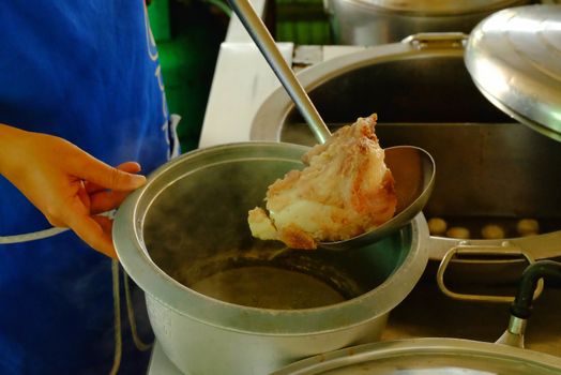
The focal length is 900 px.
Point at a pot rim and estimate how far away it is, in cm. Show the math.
Location: (257, 315)
Endpoints: (114, 242), (405, 296)
Size in the image = sqrt((405 - 114)^2 + (296 - 242)^2) = 296 px
True size ≈ 25.9 cm
Distance = focal length * true size / size in the image = 900 * 25.9 / 296 = 78.8 cm
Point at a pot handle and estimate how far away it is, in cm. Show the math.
Location: (485, 252)
Endpoints: (437, 271), (534, 263)
Size in the image = sqrt((534 - 437)^2 + (271 - 263)^2) = 97 px
True size ≈ 10.4 cm
Distance = focal length * true size / size in the image = 900 * 10.4 / 97 = 96.5 cm
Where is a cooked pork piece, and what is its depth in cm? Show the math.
Location: (330, 192)
Endpoints: (260, 238), (383, 154)
Size in the image = sqrt((383 - 260)^2 + (238 - 154)^2) = 149 px
True size ≈ 14.7 cm
Distance = focal length * true size / size in the image = 900 * 14.7 / 149 = 88.8 cm
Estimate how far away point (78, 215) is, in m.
0.929
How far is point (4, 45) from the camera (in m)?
0.987
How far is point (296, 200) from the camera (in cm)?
88.9
